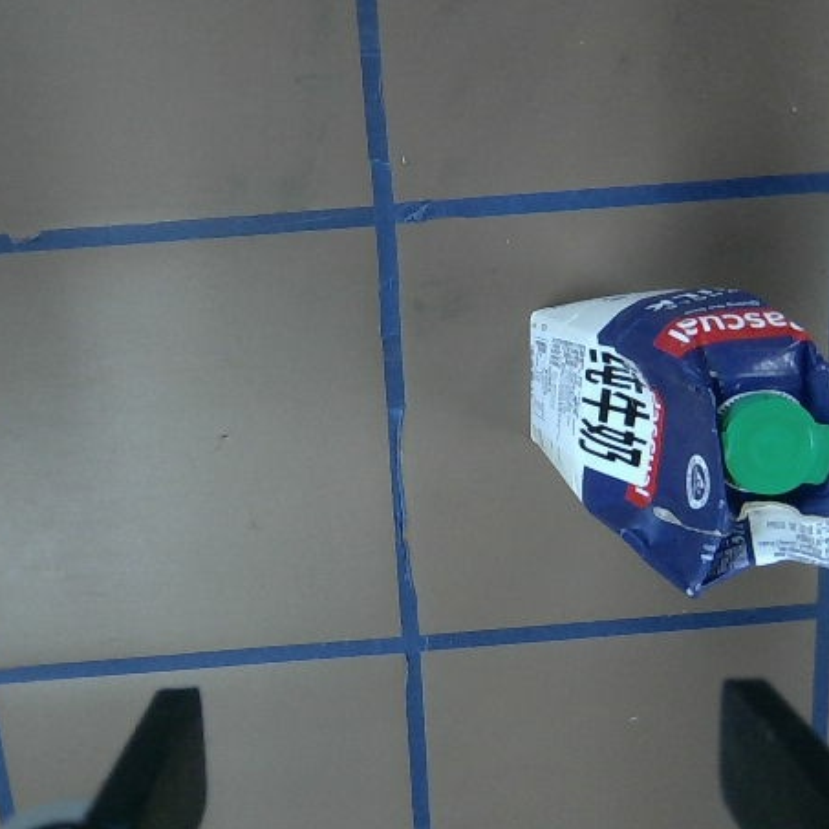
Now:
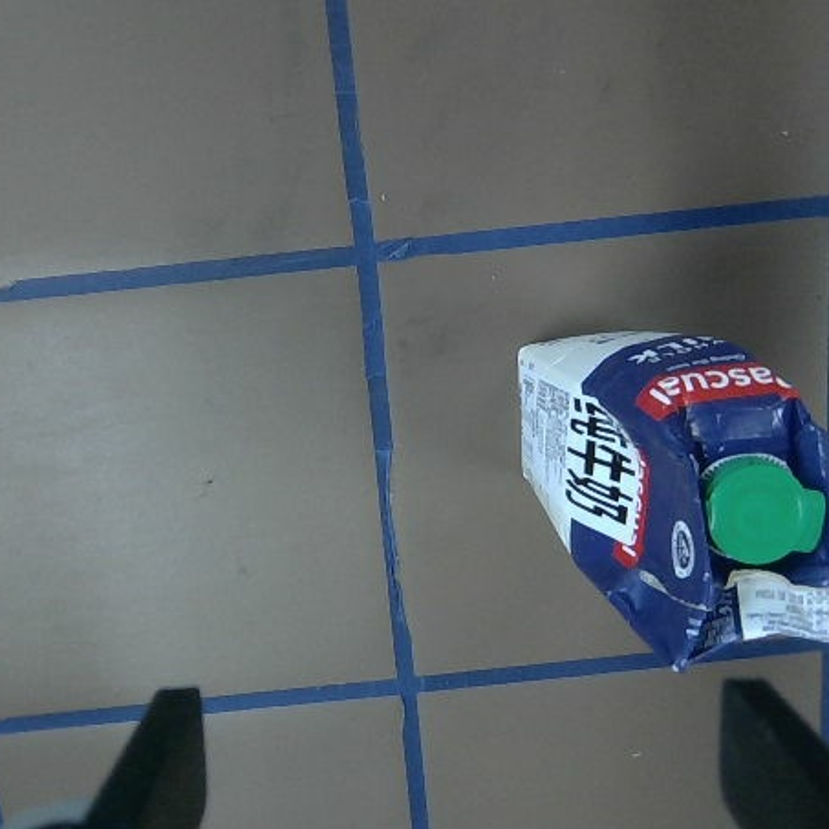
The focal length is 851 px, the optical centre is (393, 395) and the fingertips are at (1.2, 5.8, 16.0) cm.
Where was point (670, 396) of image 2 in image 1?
[689, 335]
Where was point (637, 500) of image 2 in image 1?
[651, 442]
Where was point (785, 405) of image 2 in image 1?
[798, 347]
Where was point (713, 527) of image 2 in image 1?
[729, 458]
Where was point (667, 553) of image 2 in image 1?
[681, 487]
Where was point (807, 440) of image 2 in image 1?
[819, 378]
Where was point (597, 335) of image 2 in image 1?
[609, 296]
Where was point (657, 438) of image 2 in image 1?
[676, 374]
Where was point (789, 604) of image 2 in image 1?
[799, 534]
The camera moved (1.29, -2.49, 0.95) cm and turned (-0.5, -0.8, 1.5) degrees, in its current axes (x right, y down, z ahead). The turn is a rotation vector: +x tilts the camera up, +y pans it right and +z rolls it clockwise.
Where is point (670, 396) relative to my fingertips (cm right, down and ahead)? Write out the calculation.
Match in image 1: (689, 335)
Lens distortion: small
Without the rotation = (689, 335) rotated by (0.5, 0.8, -1.5) degrees = (701, 319)
Parallax in y = 319 - 396 = -77 px
Pixels from centre = 319 - 395 = -76 px
Depth = (focal length * move down - pixels from centre * move ahead) / parallax = (851 * (-2.49) - (-76) * 0.95) / (-77) = (-2118.99 - (-72.2)) / (-77) = -2046.79 / (-77) = 26.6 cm
Right of the camera = (x - centre x) * depth / focal length = (670 - 393) * 26.6 / 851 = 8.7 cm
Down from the camera = (y - centre y) * depth / focal length = (396 - 395) * 26.6 / 851 = 0.0 cm
Offset = (right, down, depth) - fingertips = (8.7, 0.0, 26.6) - (1.2, 5.8, 16.0) = (7.5, -5.8, 10.6) cm
Between the fingers? no
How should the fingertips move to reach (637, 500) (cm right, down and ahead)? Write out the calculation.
Match in image 1: (651, 442)
Lens distortion: small
Without the rotation = (651, 442) rotated by (0.5, 0.8, -1.5) degrees = (665, 428)
Parallax in y = 428 - 500 = -72 px
Pixels from centre = 428 - 395 = 33 px
Depth = (focal length * move down - pixels from centre * move ahead) / parallax = (851 * (-2.49) - 33 * 0.95) / (-72) = (-2118.99 - 31.35) / (-72) = -2150.34 / (-72) = 29.9 cm
Right of the camera = (x - centre x) * depth / focal length = (637 - 393) * 29.9 / 851 = 8.6 cm
Down from the camera = (y - centre y) * depth / focal length = (500 - 395) * 29.9 / 851 = 3.7 cm
Offset = (right, down, depth) - fingertips = (8.6, 3.7, 29.9) - (1.2, 5.8, 16.0) = (7.4, -2.1, 13.9) cm
Between the fingers? no
